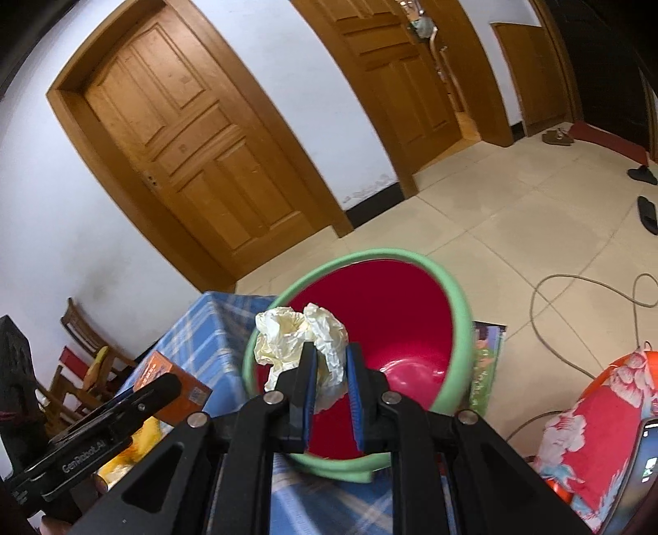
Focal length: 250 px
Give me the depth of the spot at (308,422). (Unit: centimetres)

7.4 centimetres

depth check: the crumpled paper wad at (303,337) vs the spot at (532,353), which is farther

the spot at (532,353)

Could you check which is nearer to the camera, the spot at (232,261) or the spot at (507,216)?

the spot at (507,216)

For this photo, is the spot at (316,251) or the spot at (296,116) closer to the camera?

the spot at (296,116)

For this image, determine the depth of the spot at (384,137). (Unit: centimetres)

109.7 centimetres

